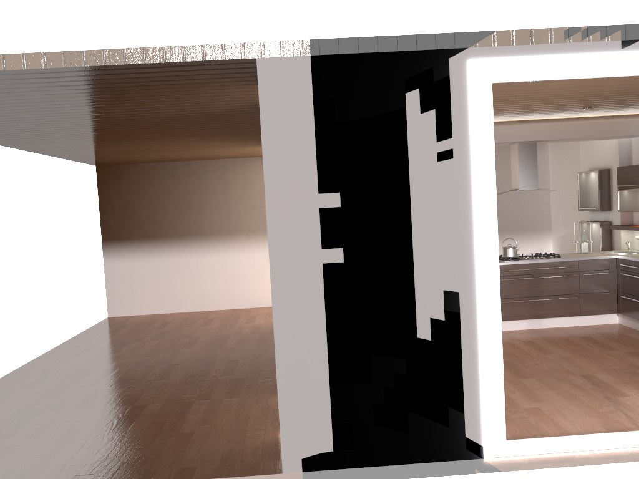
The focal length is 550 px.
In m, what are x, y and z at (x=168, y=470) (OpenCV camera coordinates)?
(-1.04, 1.58, 3.79)

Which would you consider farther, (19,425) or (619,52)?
(19,425)

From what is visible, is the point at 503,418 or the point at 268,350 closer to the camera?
the point at 503,418

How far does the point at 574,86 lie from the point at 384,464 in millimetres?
3699

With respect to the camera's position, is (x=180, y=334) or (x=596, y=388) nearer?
(x=596, y=388)

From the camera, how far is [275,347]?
3.60 meters

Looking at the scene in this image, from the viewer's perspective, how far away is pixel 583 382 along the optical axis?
5063 mm

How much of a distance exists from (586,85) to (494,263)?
2412mm

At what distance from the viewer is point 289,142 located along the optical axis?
11.6 ft

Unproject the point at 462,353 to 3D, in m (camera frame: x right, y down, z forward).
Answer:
(0.94, 0.76, 3.65)

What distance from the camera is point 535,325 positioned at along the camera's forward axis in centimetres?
720

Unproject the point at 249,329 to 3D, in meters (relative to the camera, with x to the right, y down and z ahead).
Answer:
(-1.03, 1.33, 8.17)

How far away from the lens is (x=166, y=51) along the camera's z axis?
3.47 metres

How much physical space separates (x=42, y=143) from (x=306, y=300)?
4.76 meters

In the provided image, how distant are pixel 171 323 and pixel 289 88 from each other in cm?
636

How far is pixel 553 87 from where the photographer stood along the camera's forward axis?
4995 millimetres

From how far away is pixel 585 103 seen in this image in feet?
19.7

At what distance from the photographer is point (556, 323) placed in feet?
23.6

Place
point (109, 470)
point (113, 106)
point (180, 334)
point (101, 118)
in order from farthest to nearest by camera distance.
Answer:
point (180, 334), point (101, 118), point (113, 106), point (109, 470)

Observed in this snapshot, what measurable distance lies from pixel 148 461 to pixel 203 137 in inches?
164

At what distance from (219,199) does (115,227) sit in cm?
192

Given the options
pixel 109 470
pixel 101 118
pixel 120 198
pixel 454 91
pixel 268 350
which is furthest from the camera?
pixel 120 198

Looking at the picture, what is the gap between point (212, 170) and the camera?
984cm
